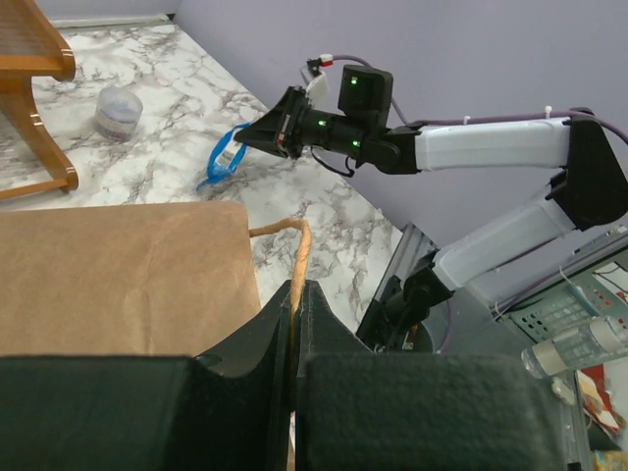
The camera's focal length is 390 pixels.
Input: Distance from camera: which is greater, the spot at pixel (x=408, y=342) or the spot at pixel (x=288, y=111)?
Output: The spot at pixel (x=408, y=342).
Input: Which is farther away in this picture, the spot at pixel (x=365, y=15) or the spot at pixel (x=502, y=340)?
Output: The spot at pixel (x=502, y=340).
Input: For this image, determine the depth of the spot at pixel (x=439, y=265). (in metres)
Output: 0.579 meters.
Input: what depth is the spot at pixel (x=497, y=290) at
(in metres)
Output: 0.916 meters.
